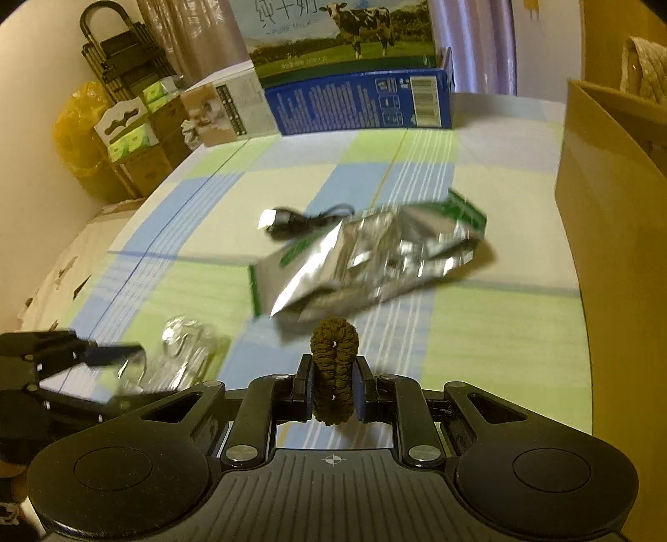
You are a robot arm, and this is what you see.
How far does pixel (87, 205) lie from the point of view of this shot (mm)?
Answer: 1282 millimetres
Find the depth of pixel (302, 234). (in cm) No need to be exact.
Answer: 30 centimetres
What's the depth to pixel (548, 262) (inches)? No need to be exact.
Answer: 8 inches
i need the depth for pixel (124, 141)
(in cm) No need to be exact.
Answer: 92 centimetres
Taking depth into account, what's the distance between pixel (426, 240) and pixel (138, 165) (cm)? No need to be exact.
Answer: 128 centimetres
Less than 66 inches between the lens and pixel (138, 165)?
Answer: Yes
